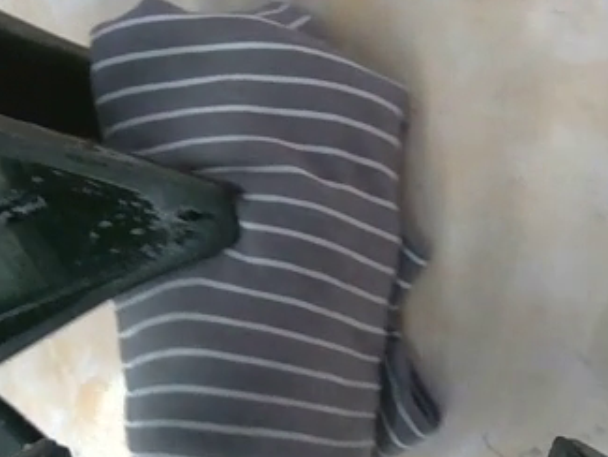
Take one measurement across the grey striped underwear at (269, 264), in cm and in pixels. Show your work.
Real size ≈ 5.5 cm
Edges: (173, 274), (422, 249)
Apparent size = sqrt((422 - 173)^2 + (274 - 249)^2) = 250 px
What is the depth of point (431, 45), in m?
0.169
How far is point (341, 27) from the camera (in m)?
0.183
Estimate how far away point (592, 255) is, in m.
0.155
